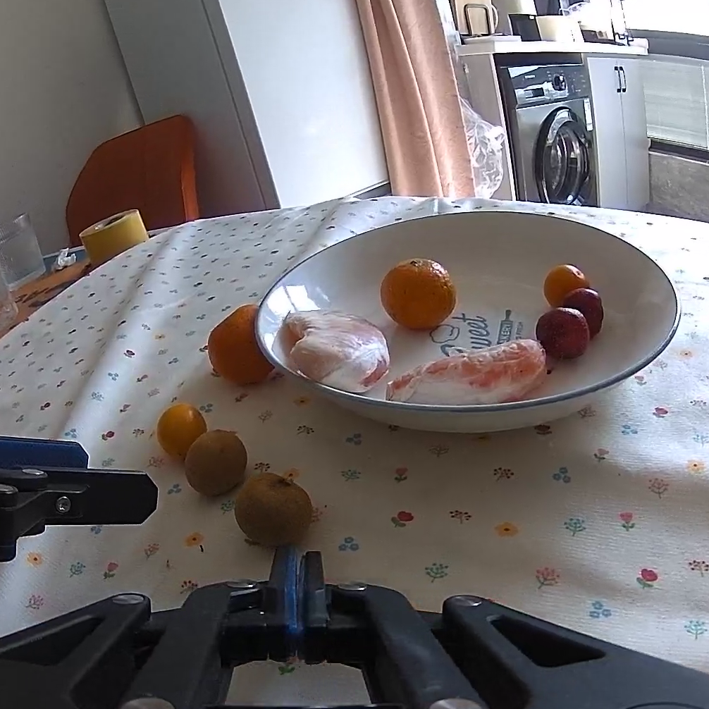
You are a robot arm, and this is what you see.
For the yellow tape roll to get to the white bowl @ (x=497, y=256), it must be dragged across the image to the right.
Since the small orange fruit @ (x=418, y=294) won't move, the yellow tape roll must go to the right in the image to meet it.
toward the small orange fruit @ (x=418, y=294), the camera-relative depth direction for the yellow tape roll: closer
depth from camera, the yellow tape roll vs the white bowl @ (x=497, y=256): farther
